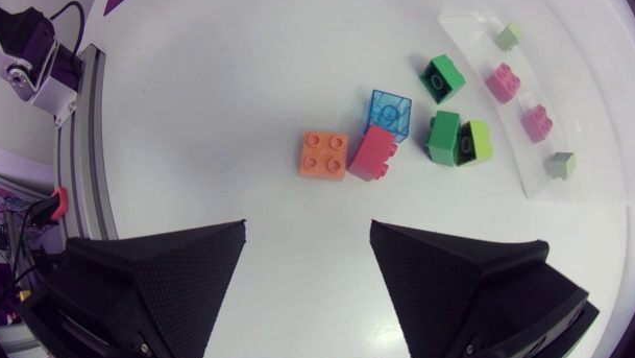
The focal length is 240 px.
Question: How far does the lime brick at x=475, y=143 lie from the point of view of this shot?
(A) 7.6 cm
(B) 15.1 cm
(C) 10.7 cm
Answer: (B)

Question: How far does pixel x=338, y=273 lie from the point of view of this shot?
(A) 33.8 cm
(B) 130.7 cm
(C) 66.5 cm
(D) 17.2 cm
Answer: (D)

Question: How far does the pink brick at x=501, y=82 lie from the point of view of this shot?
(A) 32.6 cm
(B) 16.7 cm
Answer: (B)

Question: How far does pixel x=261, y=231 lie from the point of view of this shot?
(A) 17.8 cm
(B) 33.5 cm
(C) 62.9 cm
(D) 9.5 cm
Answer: (A)

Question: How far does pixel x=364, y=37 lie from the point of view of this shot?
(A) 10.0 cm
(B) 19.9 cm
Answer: (B)

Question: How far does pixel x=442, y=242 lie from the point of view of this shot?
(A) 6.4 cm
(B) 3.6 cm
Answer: (A)

